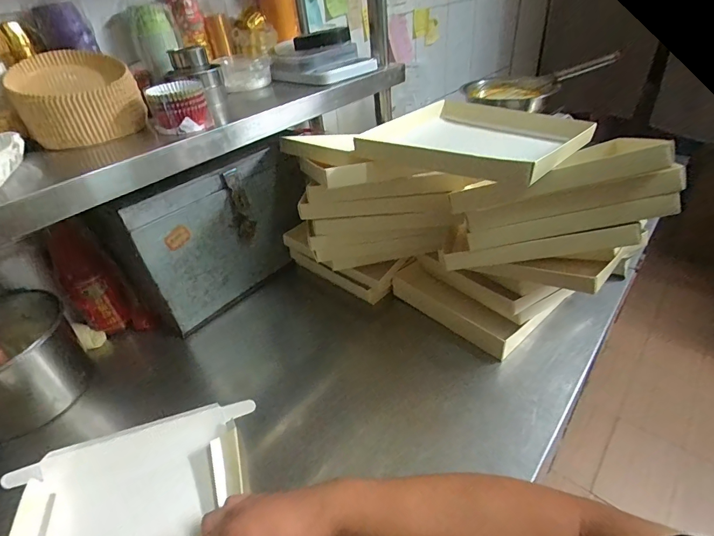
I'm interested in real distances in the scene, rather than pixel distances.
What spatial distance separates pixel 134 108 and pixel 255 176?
7.74 inches

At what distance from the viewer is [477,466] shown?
0.472 meters

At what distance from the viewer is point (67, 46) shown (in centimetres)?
58.3

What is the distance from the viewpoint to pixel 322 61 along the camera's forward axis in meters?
0.720

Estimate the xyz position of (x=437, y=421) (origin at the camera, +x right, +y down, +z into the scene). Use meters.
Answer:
(0.106, 0.202, 0.514)

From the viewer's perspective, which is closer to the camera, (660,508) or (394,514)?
(394,514)

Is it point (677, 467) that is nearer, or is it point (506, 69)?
point (677, 467)

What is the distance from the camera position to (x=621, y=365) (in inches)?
52.16

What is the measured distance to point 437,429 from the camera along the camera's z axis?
1.665ft

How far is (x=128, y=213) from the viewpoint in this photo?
0.537 meters

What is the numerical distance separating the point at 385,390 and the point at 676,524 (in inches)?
48.09

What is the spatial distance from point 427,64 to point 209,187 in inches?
39.29

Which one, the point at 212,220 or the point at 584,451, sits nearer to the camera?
the point at 212,220

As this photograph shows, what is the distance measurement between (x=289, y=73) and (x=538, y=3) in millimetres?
1658

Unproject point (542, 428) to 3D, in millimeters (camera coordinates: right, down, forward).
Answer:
(236, 205, 498)

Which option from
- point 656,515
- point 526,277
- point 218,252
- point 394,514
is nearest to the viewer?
point 394,514

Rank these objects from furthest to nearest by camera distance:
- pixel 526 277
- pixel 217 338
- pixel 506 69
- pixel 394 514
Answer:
pixel 506 69, pixel 217 338, pixel 526 277, pixel 394 514

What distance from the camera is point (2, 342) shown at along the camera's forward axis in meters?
0.575

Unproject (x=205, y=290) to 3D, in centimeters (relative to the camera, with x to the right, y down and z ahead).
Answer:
(-26.3, 3.9, 67.9)

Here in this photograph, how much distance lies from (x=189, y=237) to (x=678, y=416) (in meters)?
1.516

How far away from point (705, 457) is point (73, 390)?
1634 mm

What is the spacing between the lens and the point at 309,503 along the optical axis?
37.1 cm

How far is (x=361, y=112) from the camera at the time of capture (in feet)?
3.391
